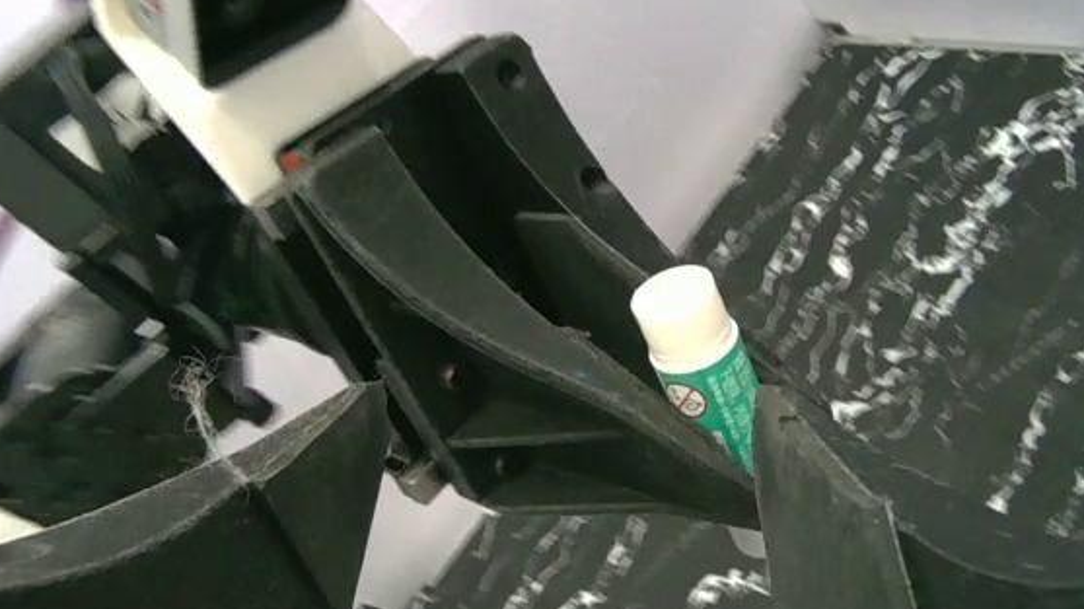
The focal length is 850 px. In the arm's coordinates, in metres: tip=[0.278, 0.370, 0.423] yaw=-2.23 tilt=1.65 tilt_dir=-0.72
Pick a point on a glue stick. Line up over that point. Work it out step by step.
Glue stick: pixel (697, 358)
Where the gripper would land: below the image
Error right in the image ≈ 0.014 m
Error up in the image ≈ 0.020 m
Image right, in the arm's axes = (cos(yaw), sin(yaw)) = (cos(-2.23), sin(-2.23)) = (-0.612, -0.790)
Image up, in the arm's axes = (-sin(yaw), cos(yaw)) = (0.790, -0.612)
Move = error right × image right + error up × image up = 0.014 × (-0.612, -0.790) + 0.020 × (0.790, -0.612) = (0.007, -0.023) m
Goal = tip + move = (0.278, 0.370) + (0.007, -0.023) = (0.285, 0.347) m
Distance to move = √(0.007² + (-0.023)²) = 0.024 m
Lined up to begin with (within 0.02 m)? 0.024 ≥ 0.02, so no
